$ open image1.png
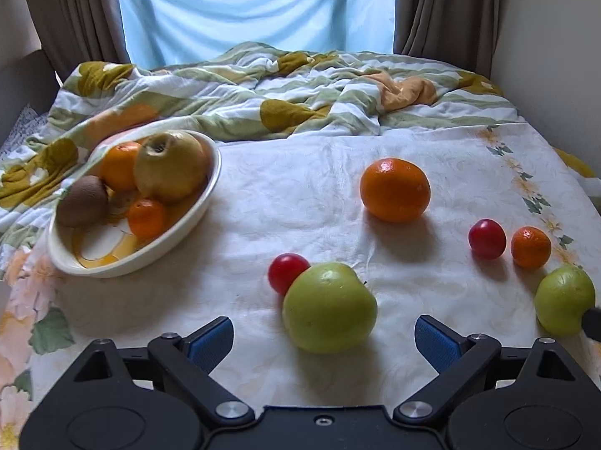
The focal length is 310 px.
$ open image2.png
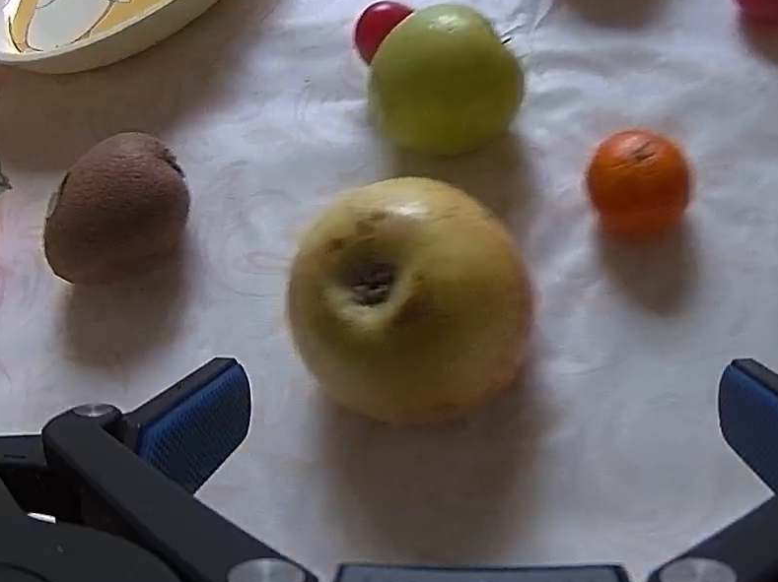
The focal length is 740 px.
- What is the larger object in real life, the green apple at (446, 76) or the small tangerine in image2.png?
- The green apple
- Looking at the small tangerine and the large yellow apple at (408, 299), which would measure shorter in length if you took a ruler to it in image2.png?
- The small tangerine
